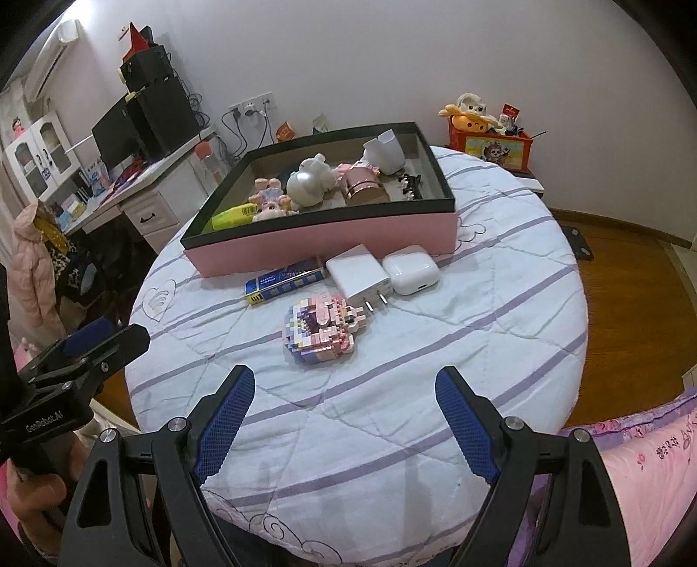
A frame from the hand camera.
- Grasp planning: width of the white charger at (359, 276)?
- Approx. 4.0 centimeters.
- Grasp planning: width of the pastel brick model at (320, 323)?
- Approx. 6.3 centimeters.
